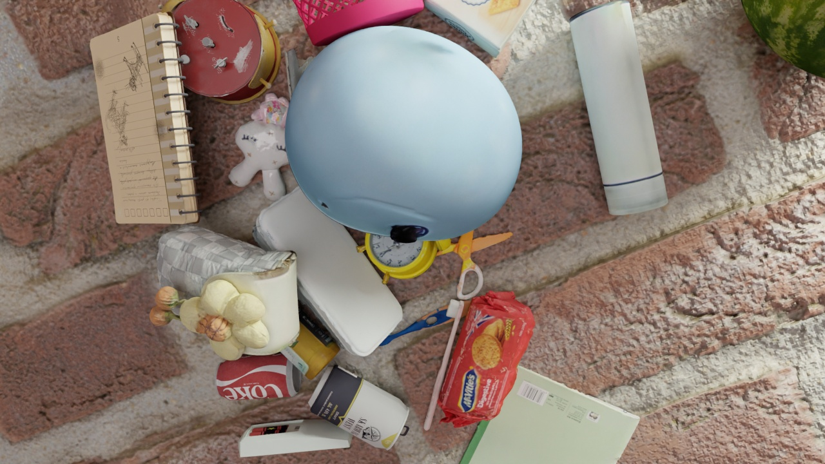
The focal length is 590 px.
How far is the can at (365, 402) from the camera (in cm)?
73.2
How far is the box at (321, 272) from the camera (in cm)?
72.9
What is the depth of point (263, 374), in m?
0.712
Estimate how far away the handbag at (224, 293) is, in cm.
63.4
